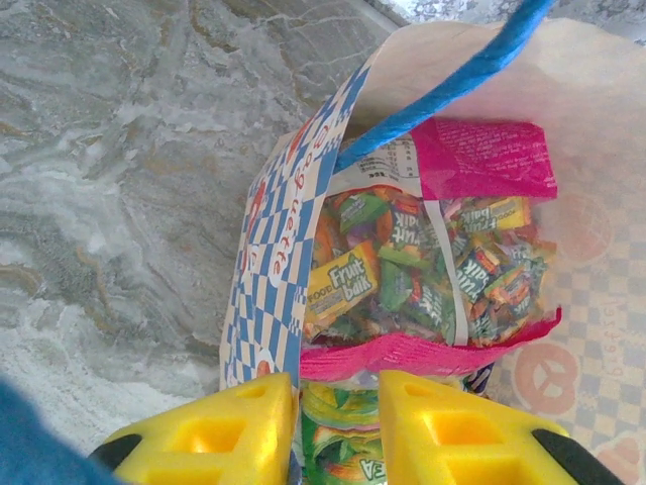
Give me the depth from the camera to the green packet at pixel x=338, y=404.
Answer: 21.9 cm
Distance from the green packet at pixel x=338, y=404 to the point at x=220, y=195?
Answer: 20.8 cm
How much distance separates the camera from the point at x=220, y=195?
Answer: 34.6 cm
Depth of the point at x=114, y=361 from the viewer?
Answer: 30.6 cm
